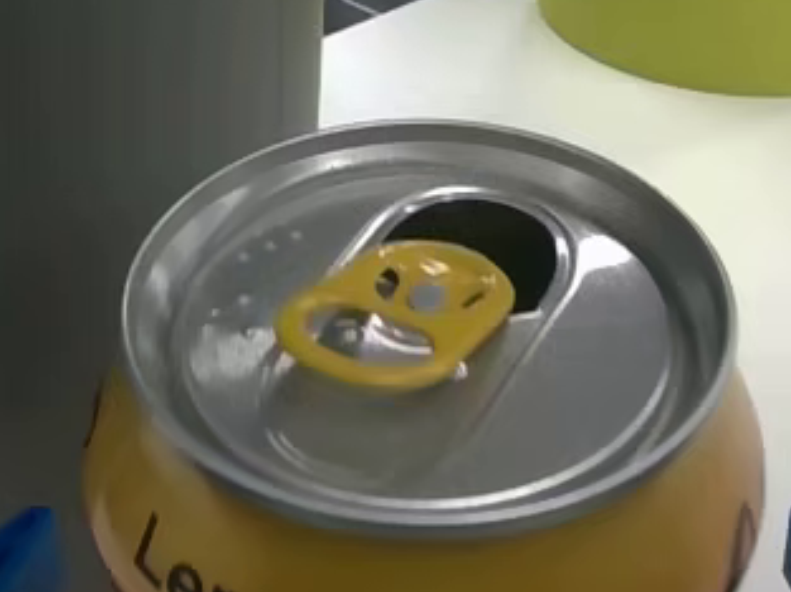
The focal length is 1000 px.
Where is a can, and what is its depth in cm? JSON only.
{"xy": [423, 540], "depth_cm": 7.1}
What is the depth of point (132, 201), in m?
0.144
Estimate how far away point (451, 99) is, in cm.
36.6
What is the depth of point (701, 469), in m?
0.079
